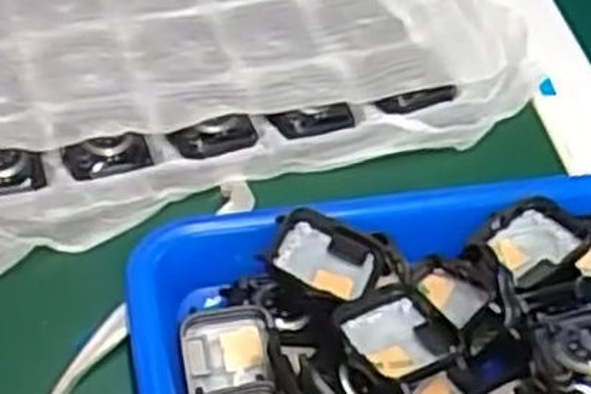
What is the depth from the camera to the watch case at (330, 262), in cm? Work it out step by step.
Edges: (278, 226), (392, 277)
True span across the view: about 4.9 cm
Span in pixels = sqrt((392 - 278)^2 + (277 - 226)^2) = 125 px
Focal length: about 950 px
Distance = focal length * true span / span in pixels = 950 * 4.9 / 125 = 37.2 cm
